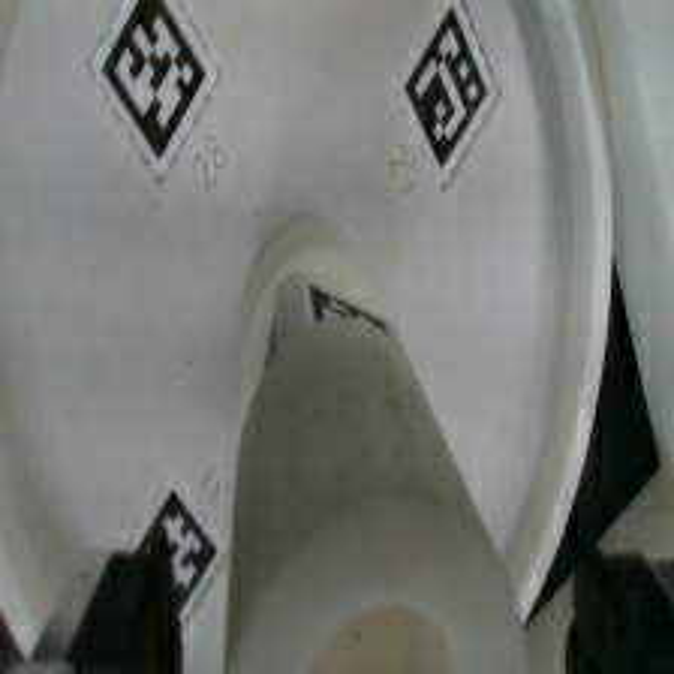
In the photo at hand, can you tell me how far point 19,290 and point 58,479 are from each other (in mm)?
35

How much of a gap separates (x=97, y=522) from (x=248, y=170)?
81mm

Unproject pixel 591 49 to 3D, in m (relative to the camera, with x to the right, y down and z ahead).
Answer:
(0.079, -0.050, 0.151)

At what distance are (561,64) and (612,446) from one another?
0.302 feet

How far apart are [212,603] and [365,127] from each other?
0.107 m

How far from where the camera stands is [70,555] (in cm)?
15.5

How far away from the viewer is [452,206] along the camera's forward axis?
161 millimetres

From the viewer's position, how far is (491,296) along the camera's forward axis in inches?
6.70

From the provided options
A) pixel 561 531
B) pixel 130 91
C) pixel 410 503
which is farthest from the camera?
pixel 561 531

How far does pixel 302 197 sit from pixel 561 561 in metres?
0.136

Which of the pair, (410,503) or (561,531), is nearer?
(410,503)

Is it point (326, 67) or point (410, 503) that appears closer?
point (410, 503)

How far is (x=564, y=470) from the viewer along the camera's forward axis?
17.7 cm

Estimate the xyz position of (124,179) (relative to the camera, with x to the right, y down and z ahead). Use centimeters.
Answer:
(-6.4, -2.5, 14.1)

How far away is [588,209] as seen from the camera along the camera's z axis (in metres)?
0.163

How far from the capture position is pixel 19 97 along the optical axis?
13.2 cm

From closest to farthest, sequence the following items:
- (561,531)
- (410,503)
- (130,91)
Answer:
1. (410,503)
2. (130,91)
3. (561,531)

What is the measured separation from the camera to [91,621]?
6.9 centimetres

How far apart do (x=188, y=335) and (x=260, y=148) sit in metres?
0.041

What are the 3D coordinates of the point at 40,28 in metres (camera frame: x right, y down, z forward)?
(-0.082, -0.047, 0.130)

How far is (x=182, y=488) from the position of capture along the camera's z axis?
16.0cm

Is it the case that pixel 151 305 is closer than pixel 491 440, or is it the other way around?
pixel 151 305

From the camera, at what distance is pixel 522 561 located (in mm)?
184
